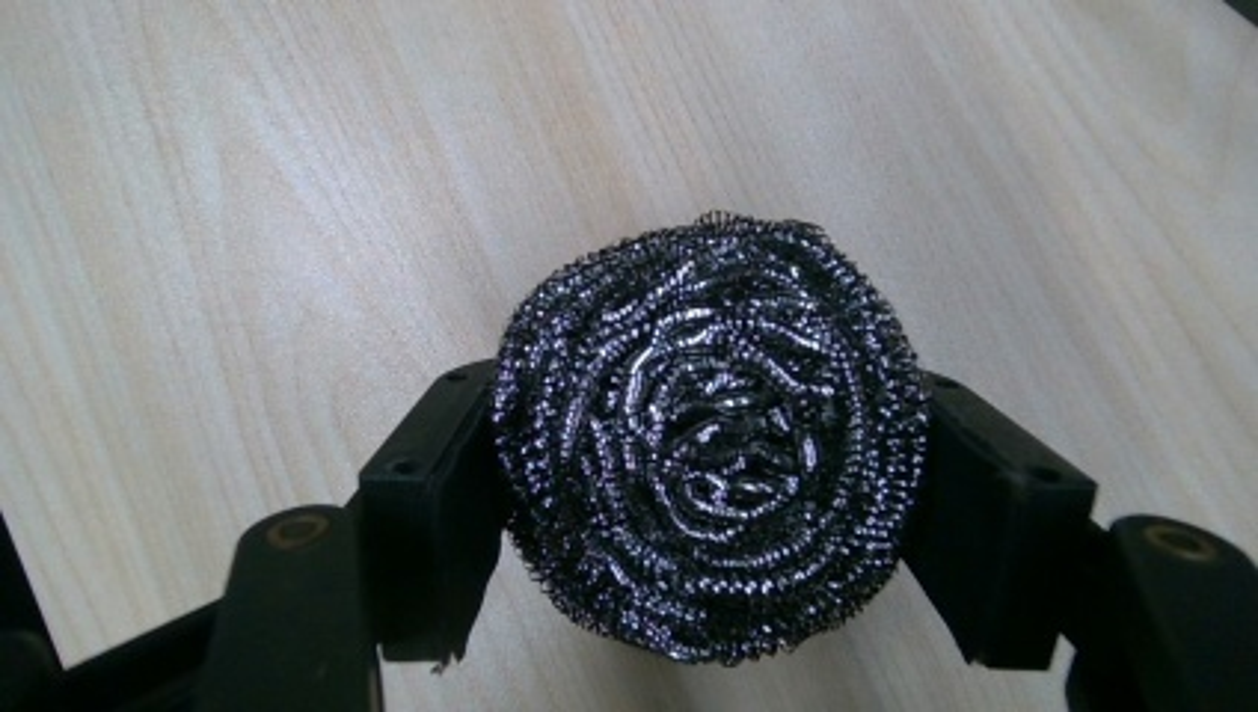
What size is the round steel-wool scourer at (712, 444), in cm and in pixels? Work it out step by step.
Real span ~ 4.5 cm
Endpoints: (646, 234), (776, 647)
Span in the image = sqrt((776 - 646)**2 + (647 - 234)**2) = 433 px
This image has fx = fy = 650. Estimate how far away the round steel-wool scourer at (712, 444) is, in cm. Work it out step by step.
Distance = focal length * real span / span in the image = 650 * 4.5 / 433 = 6.8 cm
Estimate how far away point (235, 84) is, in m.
0.126
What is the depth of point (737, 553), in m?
0.063
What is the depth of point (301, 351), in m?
0.124
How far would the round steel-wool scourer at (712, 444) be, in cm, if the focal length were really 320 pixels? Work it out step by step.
Distance = focal length * real span / span in the image = 320 * 4.5 / 433 = 3.3 cm
